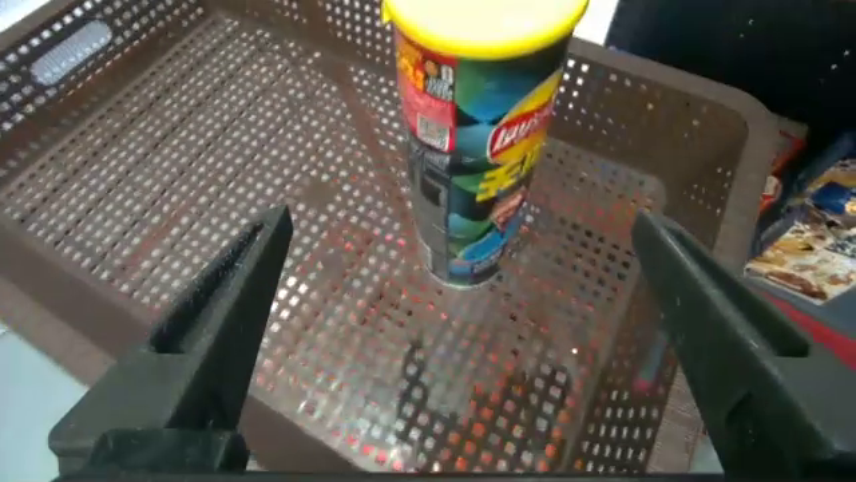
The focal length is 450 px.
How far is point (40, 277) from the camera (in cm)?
28.8
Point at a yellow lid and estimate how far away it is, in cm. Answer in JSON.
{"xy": [471, 28], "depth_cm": 15.1}
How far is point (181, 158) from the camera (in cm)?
37.9
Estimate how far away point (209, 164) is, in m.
0.38
